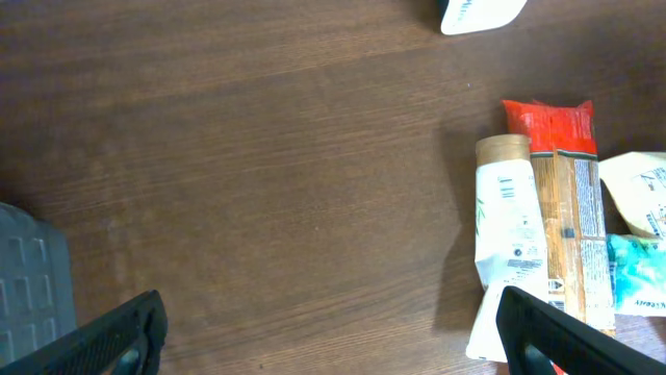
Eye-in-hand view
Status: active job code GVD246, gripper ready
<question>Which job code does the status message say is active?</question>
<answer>GVD246</answer>
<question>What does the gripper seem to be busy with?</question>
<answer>It seems to be about to pick up or sort the packaged items, perhaps into the basket, though it isn't clear which.</answer>
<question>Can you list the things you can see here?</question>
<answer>A white item with a tan end, a red-topped packet, a white packet, a teal packet, a grey-blue basket, a partly visible white item and black gripper fingers</answer>
<question>Sideways, where's the tube at column 508, row 234 compared to the fingertips?</question>
<answer>right by 162 mm</answer>
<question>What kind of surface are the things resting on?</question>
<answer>They are resting on a dark brown wood-look surface.</answer>
